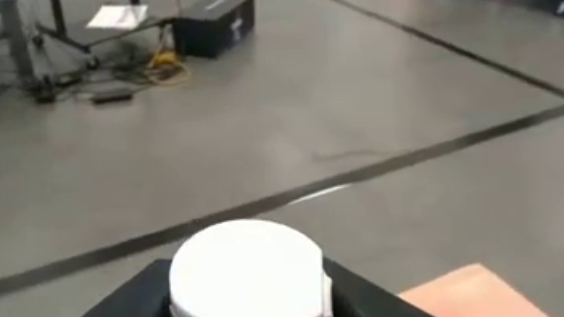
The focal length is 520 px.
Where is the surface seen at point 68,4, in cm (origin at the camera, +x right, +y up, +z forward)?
(-140.6, 102.2, 334.3)

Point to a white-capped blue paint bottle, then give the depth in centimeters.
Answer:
[248, 314], 8.1 centimeters

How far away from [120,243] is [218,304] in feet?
5.262

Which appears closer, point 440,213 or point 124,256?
point 124,256

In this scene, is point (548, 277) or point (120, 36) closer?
point (548, 277)

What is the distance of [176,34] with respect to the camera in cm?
285.0

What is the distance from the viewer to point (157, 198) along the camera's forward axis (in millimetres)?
1788

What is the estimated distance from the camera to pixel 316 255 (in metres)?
0.095

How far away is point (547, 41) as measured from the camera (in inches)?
115.76

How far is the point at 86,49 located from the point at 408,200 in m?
1.828

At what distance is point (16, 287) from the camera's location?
4.625ft

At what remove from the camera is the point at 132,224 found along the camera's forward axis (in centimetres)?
166.6

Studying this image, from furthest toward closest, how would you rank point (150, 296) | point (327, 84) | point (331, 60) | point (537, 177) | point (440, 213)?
point (331, 60) → point (327, 84) → point (537, 177) → point (440, 213) → point (150, 296)

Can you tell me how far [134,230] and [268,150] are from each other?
647 mm

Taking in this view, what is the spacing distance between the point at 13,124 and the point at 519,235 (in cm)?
201.8

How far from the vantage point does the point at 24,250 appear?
154.3cm

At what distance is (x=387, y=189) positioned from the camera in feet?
6.061

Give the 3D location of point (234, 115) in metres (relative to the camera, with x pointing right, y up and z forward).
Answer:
(-0.214, 0.188, 2.302)
